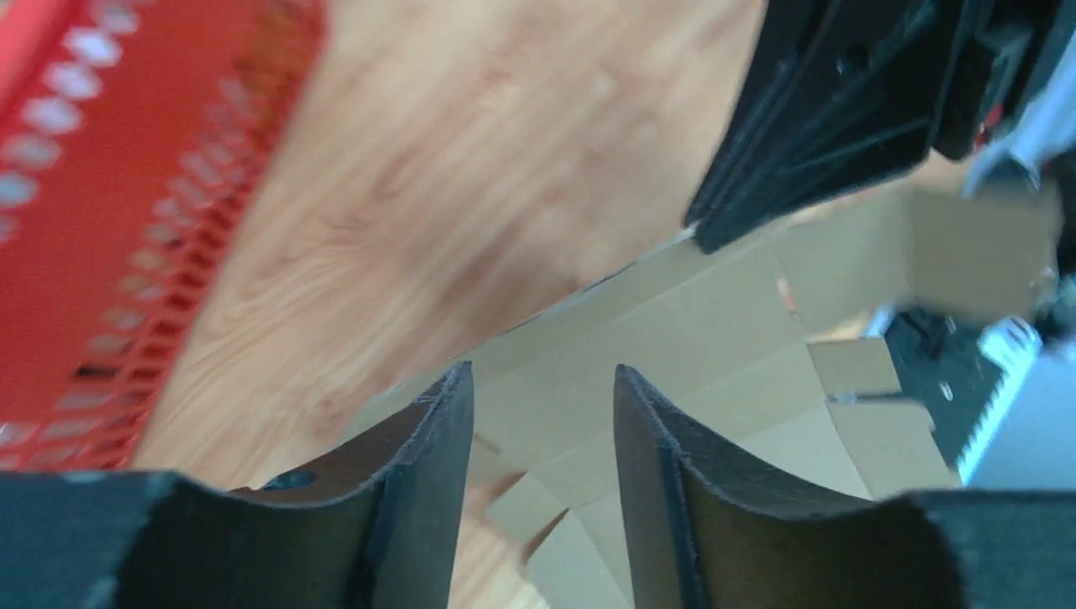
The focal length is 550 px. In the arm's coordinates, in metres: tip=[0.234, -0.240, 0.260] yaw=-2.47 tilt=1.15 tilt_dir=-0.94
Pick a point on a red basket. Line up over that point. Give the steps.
Red basket: at (151, 85)
Where the gripper would land: (506, 421)
Gap right in the image ≈ -0.173 m
Gap up in the image ≈ 0.139 m
Image right, in the arm's axes = (cos(yaw), sin(yaw)) = (cos(-2.47), sin(-2.47)) = (-0.783, -0.622)
Image up, in the arm's axes = (-sin(yaw), cos(yaw)) = (0.622, -0.783)
Move = gap right × image right + gap up × image up = -0.173 × (-0.783, -0.622) + 0.139 × (0.622, -0.783) = (0.222, -0.001) m
New position = tip + move = (0.234, -0.240) + (0.222, -0.001) = (0.456, -0.241) m
Length of the move = √(0.222² + (-0.001)²) = 0.222 m
Lined up to begin with (within 0.02 m)? 0.222 ≥ 0.02, so no
